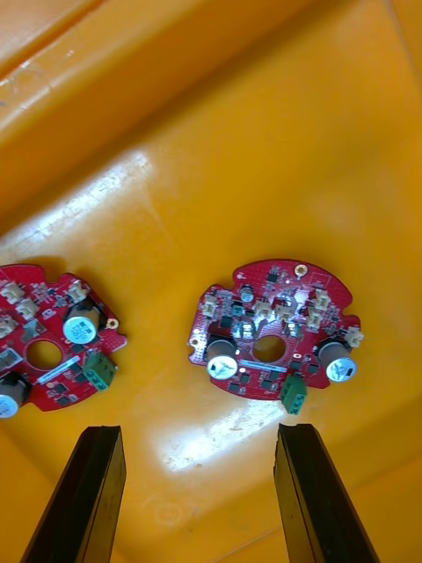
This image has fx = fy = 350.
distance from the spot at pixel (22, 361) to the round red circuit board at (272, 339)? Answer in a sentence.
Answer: The estimated distance from the round red circuit board at (272, 339) to the spot at pixel (22, 361) is 13.9 centimetres.
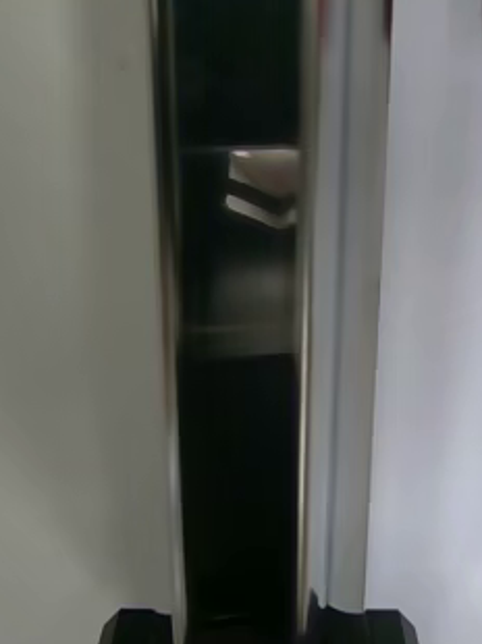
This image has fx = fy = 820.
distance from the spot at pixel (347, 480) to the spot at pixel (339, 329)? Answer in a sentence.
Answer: The estimated distance from the spot at pixel (339, 329) to the spot at pixel (347, 480) is 2.1 centimetres.
